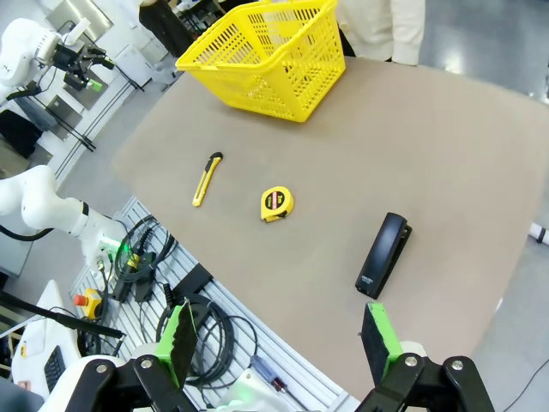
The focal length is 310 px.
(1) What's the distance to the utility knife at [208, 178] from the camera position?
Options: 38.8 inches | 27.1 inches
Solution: 27.1 inches
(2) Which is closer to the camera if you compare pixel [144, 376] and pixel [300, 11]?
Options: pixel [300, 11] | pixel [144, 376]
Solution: pixel [144, 376]
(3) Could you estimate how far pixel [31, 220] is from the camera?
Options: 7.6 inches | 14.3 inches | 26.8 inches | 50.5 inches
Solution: 26.8 inches
